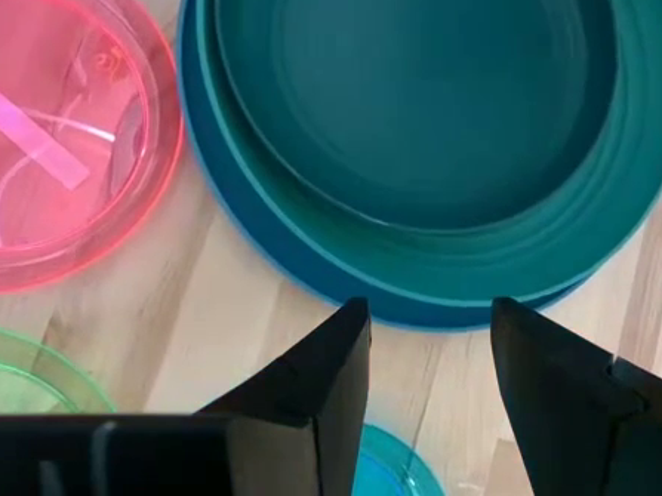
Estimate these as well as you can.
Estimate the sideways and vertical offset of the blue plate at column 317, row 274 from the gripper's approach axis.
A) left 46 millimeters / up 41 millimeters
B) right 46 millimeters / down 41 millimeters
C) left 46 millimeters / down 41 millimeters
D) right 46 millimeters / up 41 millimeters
C) left 46 millimeters / down 41 millimeters
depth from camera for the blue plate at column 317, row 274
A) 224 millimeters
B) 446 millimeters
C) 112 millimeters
A) 224 millimeters
